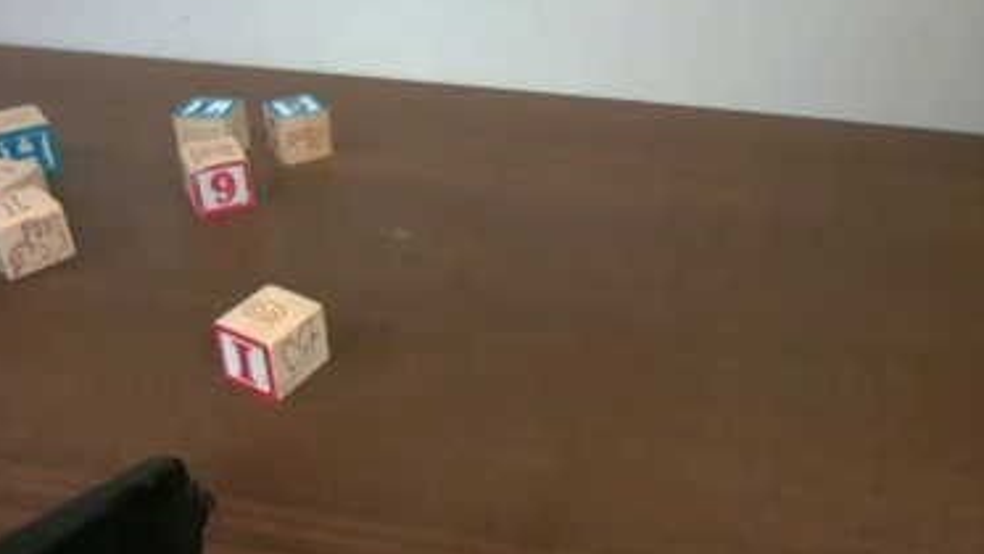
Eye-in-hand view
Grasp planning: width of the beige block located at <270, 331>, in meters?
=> 0.045 meters
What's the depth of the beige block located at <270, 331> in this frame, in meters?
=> 0.331 meters
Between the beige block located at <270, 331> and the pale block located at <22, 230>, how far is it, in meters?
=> 0.156 meters
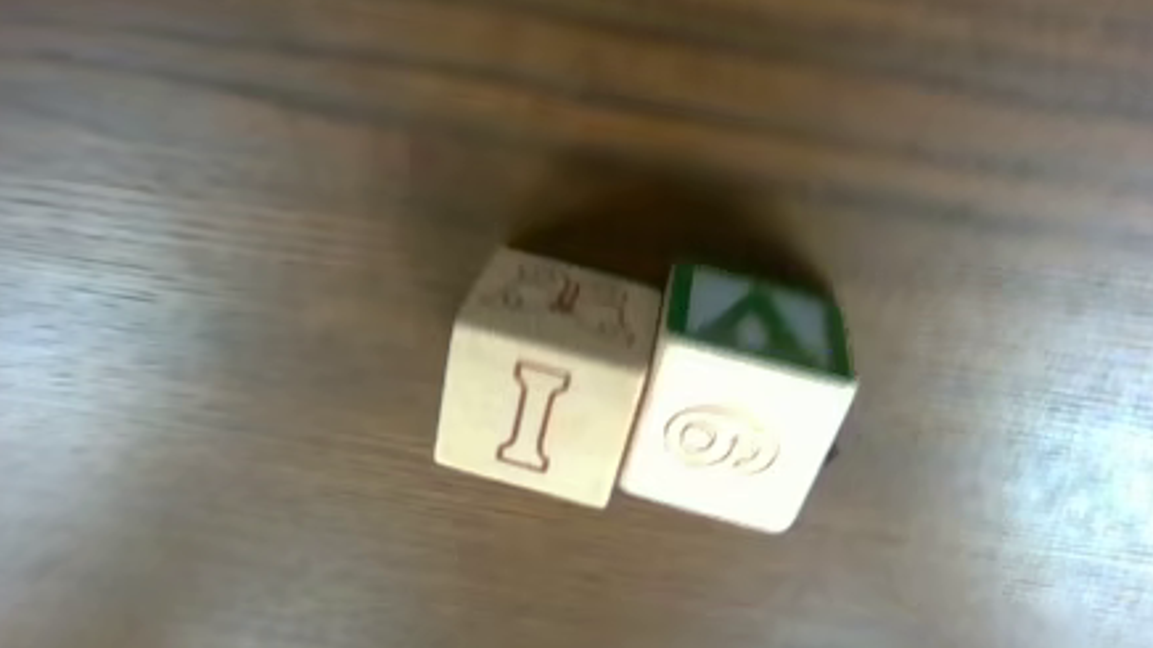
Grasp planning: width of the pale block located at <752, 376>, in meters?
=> 0.029 meters
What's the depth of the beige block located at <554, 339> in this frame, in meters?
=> 0.132 meters
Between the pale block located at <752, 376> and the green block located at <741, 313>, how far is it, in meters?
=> 0.015 meters
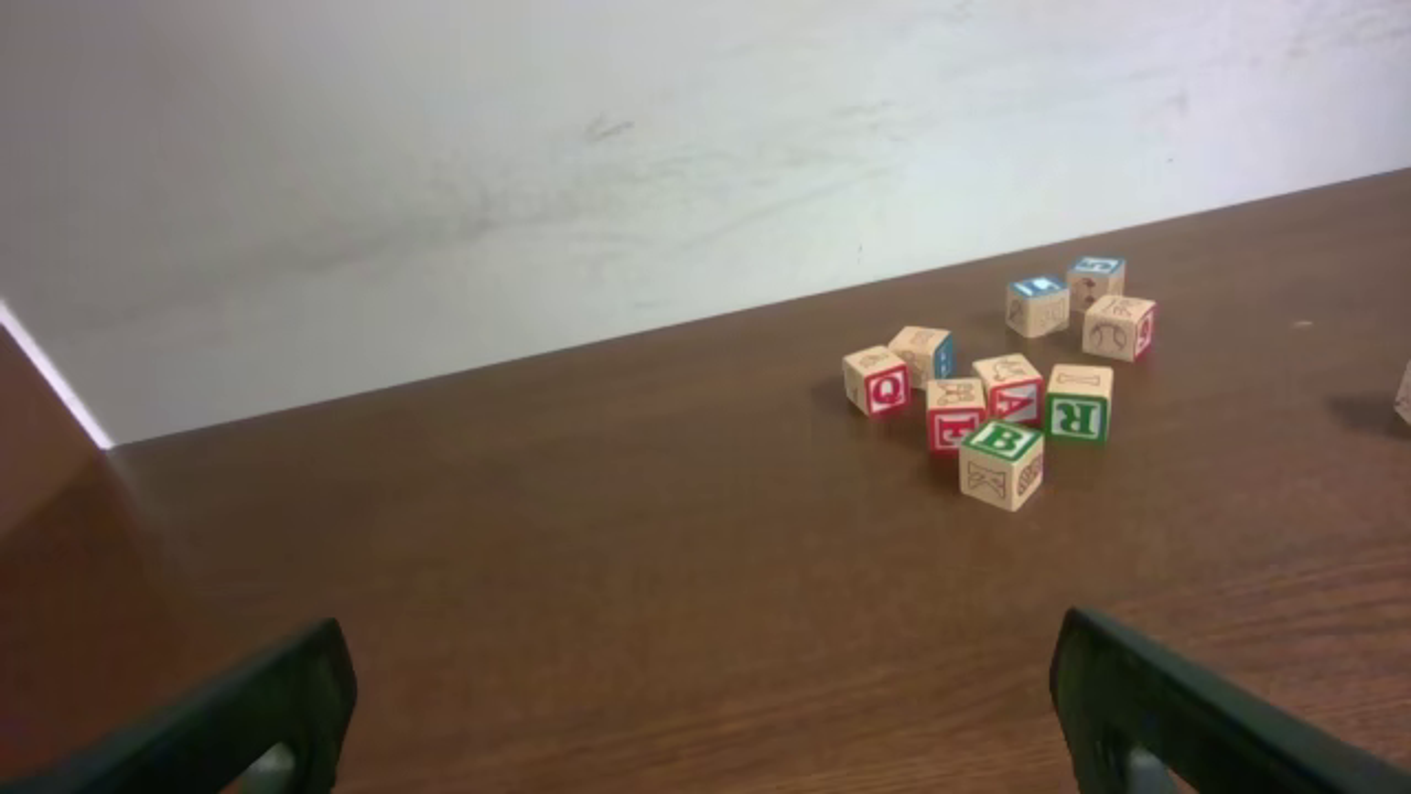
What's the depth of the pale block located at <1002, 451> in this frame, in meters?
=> 0.345 meters
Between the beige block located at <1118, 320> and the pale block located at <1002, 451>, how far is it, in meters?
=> 0.157 meters
